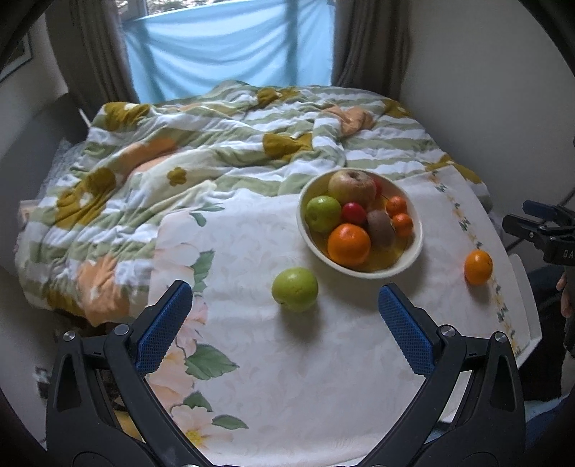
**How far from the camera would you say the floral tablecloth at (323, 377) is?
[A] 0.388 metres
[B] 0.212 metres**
[B]

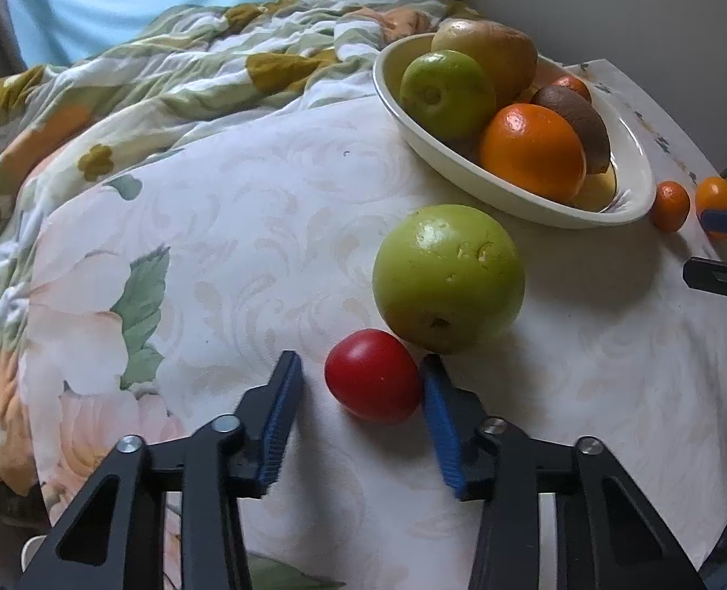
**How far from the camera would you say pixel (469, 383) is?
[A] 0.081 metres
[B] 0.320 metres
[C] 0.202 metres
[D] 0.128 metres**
[D]

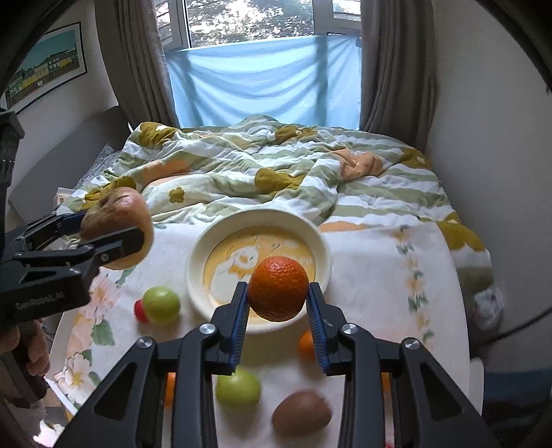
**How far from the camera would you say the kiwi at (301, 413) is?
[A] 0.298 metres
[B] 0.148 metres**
[B]

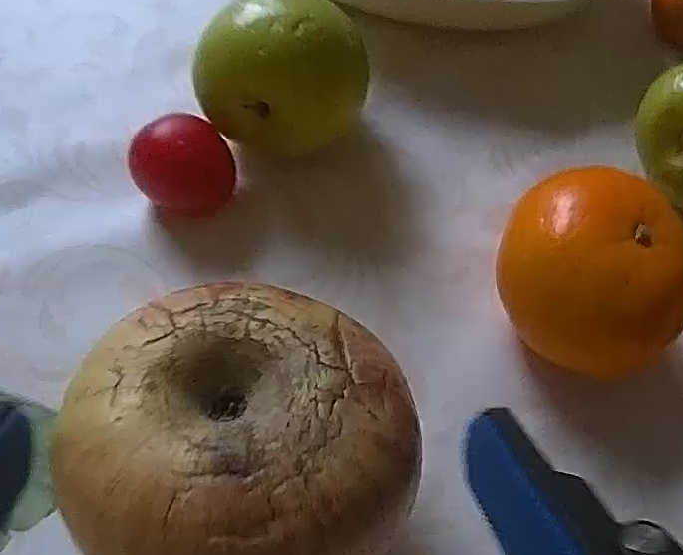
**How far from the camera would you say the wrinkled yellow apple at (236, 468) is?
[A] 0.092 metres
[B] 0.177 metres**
[A]

